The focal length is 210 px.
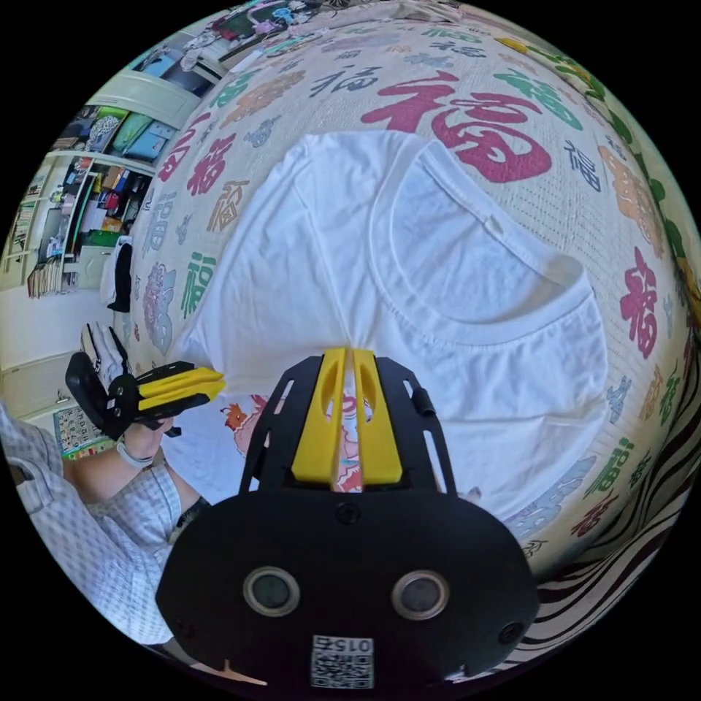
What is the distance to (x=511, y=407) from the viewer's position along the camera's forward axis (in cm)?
16.9

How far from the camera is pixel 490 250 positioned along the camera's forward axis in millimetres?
152

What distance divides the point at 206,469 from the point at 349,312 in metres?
0.489

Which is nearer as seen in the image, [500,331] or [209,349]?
[500,331]

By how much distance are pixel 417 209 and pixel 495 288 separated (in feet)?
0.346

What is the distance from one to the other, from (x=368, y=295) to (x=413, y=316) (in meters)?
0.048

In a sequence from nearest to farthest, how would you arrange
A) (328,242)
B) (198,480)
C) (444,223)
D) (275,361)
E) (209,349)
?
(444,223), (328,242), (275,361), (209,349), (198,480)

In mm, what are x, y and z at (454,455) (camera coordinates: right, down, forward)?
(110, 107, 193)

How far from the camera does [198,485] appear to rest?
16.22 inches

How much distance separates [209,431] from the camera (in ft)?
1.072

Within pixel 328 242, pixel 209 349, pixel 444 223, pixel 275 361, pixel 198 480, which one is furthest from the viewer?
pixel 198 480

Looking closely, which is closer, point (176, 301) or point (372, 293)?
point (372, 293)

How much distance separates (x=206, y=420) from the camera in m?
0.323

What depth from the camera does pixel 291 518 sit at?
4.3 cm

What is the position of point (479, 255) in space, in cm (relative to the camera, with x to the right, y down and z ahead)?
(11.7, -9.2, 15.6)

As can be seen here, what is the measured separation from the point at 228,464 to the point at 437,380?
39.9 centimetres

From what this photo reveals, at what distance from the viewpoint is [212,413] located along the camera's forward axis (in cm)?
31.1

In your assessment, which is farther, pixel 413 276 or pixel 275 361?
pixel 275 361

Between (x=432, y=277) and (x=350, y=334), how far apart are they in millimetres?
97

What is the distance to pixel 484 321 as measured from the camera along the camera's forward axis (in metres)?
0.166

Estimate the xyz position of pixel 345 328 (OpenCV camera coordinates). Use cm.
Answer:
(-0.8, -2.8, 20.7)

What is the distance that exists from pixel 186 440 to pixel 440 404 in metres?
0.551

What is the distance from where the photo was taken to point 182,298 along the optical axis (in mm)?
298
